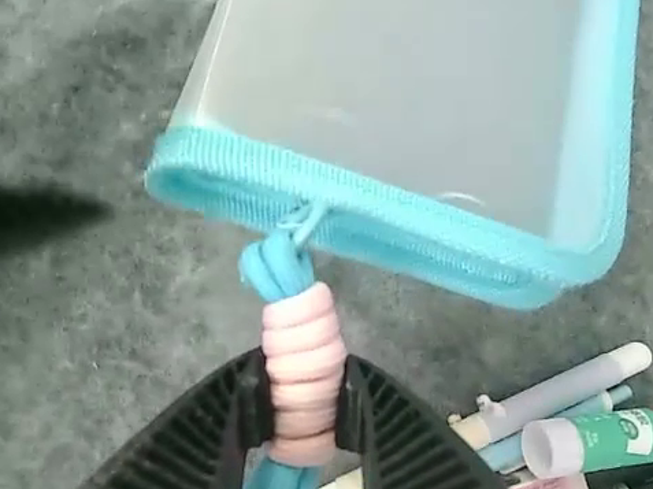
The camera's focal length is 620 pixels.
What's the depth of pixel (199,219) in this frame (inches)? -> 9.0 inches
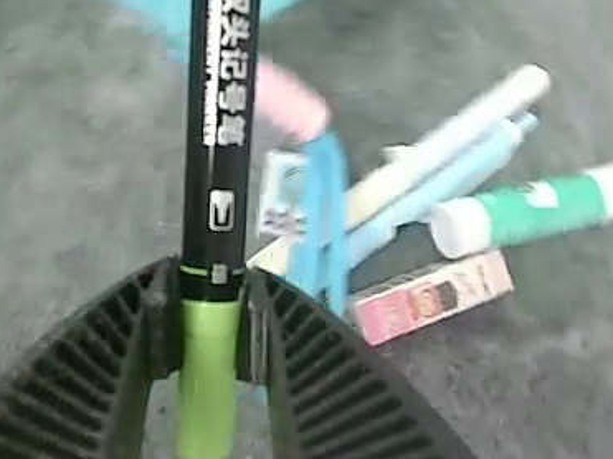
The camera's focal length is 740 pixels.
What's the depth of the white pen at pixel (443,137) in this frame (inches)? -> 10.7 inches
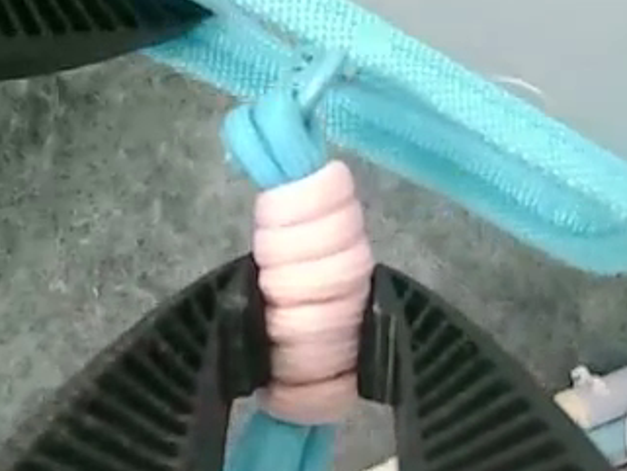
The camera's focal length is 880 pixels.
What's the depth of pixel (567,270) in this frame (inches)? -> 10.3 inches
